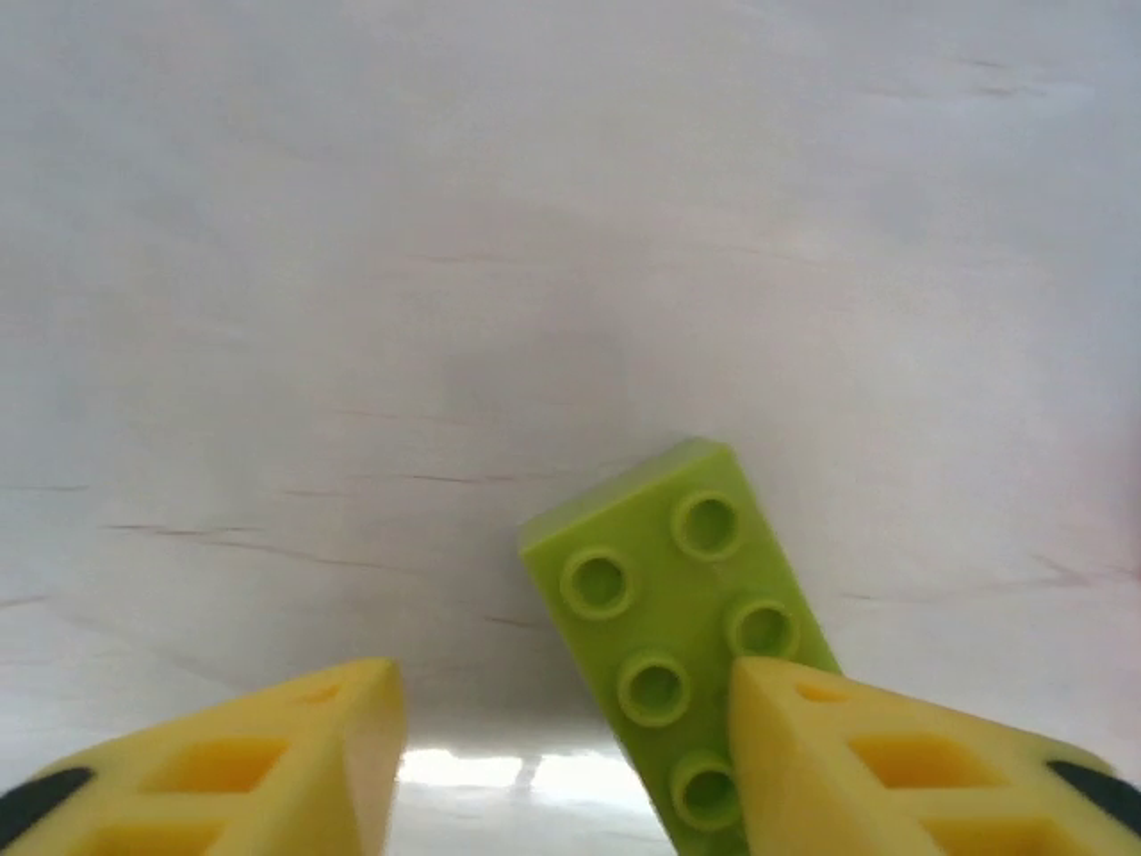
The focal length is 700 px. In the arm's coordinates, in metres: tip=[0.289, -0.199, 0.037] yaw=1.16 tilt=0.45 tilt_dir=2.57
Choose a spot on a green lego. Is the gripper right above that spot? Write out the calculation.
Green lego: at (664, 575)
Going straight down, the gripper lands at: (555, 647)
Error right in the picture ≈ 0.013 m
Error up in the picture ≈ 0.016 m
Picture right, in the arm's axes = (cos(yaw), sin(yaw)) = (cos(1.16), sin(1.16)) = (0.399, 0.917)
Picture up, in the arm's axes = (-sin(yaw), cos(yaw)) = (-0.917, 0.399)
Move = error right · picture right + error up · picture up = 0.013 · (0.399, 0.917) + 0.016 · (-0.917, 0.399) = (-0.009, 0.018) m
Goal = tip + move = (0.289, -0.199) + (-0.009, 0.018) = (0.280, -0.181) m
Length of the move = √((-0.009)² + 0.018²) = 0.02012 m
Lined up (within 0.02 m)? 0.02012 ≥ 0.02, so no
